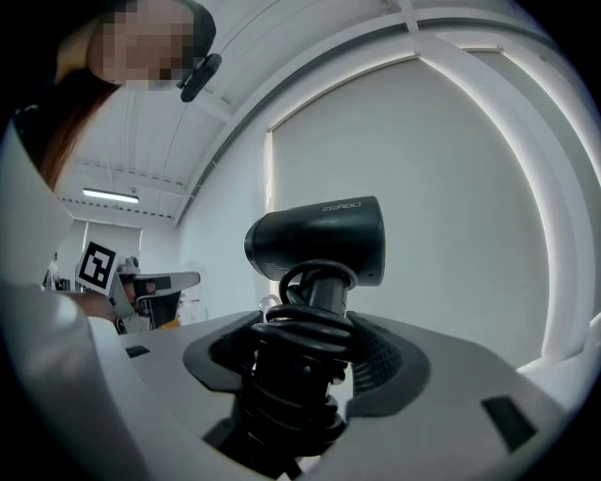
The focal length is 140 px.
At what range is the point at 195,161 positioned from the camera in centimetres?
182.5

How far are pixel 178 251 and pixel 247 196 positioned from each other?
3.42 meters

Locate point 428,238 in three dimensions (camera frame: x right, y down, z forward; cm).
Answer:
(54.9, -1.4, 49.2)

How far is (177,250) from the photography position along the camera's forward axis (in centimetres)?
311.4

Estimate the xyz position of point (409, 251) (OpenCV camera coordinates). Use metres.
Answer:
(0.477, 0.044, 0.536)

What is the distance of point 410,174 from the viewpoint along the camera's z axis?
55.4 centimetres

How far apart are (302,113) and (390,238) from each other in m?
1.36

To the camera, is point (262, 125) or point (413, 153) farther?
point (262, 125)

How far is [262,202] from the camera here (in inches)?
42.88

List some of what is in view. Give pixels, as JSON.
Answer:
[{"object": "black cord", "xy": [303, 332]}]

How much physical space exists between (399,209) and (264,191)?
98.6 centimetres

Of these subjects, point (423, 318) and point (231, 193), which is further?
point (231, 193)

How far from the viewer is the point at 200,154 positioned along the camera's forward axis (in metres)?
1.73

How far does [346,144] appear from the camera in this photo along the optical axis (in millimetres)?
781

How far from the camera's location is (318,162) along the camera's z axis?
0.90 meters

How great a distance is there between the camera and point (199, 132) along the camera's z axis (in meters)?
1.39

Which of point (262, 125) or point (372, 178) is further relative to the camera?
point (262, 125)

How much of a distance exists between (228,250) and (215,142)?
145.8cm
